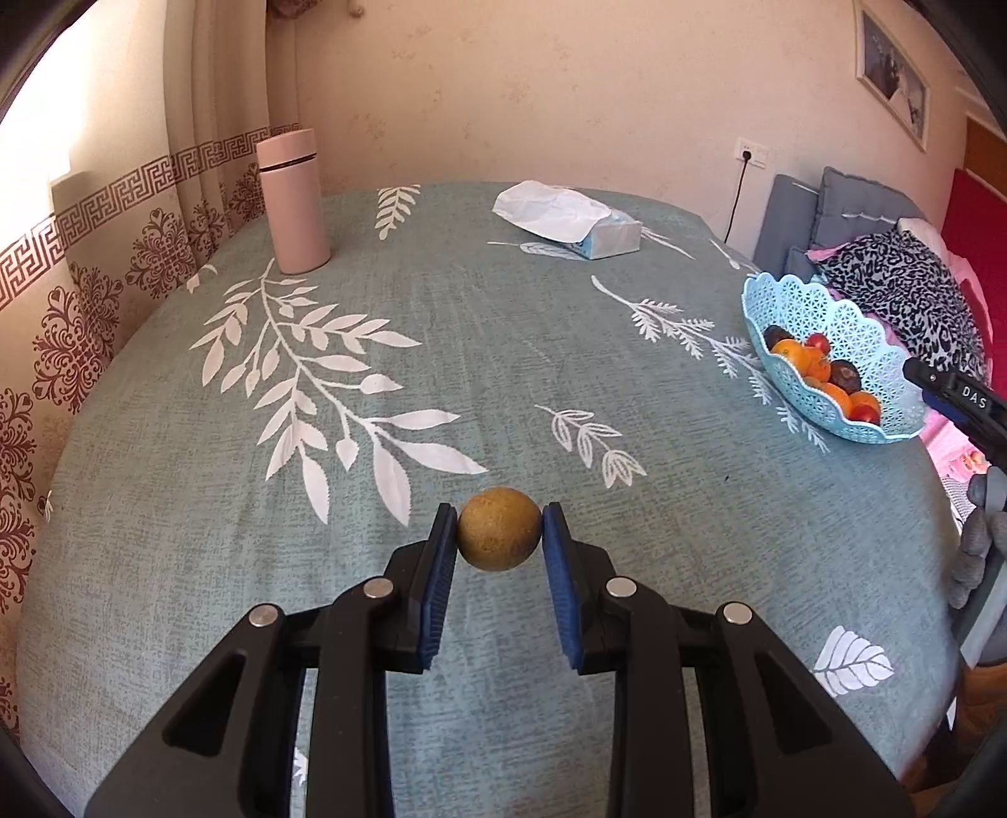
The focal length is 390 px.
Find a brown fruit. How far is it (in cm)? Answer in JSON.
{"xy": [501, 521], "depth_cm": 10.8}
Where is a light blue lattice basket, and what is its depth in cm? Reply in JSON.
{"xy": [802, 308], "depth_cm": 30.7}
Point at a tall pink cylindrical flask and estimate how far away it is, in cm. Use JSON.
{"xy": [288, 157], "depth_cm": 27.8}
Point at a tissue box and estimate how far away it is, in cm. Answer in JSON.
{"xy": [617, 234], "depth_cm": 39.4}
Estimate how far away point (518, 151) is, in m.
0.95
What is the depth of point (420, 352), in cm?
27.4
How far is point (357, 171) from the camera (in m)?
0.90
